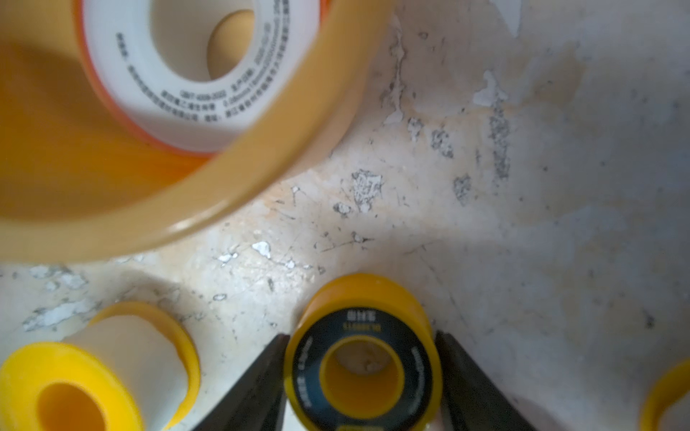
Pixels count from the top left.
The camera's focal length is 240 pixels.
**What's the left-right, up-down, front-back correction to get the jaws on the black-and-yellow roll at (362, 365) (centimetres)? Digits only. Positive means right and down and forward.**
(0.3, 0.7, -0.2)

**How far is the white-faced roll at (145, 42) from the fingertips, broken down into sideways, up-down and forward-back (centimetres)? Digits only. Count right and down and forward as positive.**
(-5.8, -9.7, 1.5)

